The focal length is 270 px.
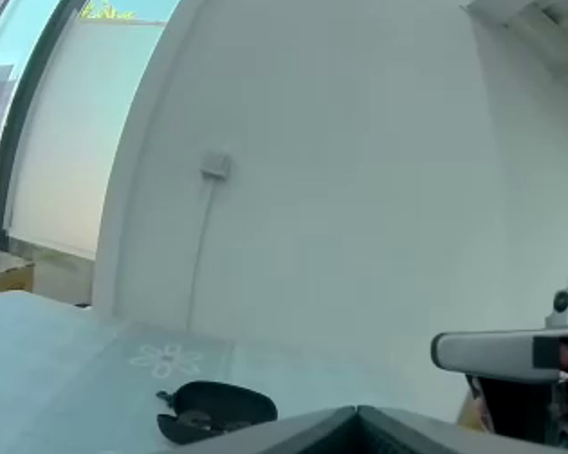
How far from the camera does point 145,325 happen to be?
71.5 cm

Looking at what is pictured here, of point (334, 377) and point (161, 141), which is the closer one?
point (334, 377)

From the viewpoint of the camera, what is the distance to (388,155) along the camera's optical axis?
99.9 centimetres

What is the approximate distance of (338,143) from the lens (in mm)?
996

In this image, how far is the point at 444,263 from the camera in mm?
997

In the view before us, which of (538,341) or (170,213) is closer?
(538,341)

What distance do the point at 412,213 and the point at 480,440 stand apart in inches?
41.42

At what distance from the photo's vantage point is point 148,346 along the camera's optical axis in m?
0.595

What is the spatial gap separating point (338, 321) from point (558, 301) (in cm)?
90.3

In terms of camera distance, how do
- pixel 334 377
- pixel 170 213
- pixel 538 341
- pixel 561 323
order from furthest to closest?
1. pixel 170 213
2. pixel 334 377
3. pixel 561 323
4. pixel 538 341

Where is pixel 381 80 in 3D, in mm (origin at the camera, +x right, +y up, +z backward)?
(355, 602, -1004)

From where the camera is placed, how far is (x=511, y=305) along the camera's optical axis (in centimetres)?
100.7

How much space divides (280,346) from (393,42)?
4.354 ft

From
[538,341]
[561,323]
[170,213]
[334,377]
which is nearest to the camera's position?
[538,341]

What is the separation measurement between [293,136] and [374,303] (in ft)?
2.311

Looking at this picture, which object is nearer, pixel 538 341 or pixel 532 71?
pixel 538 341

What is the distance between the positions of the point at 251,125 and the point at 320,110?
0.252 metres

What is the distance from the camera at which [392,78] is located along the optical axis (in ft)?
3.299

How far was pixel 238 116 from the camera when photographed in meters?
0.994

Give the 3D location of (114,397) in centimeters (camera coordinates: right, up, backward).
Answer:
(-30.1, -26.5, -38.9)

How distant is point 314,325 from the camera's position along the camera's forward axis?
0.985 meters

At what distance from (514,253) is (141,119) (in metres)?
1.682

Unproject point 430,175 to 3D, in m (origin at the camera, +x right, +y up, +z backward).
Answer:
(0.575, 0.228, -1.001)
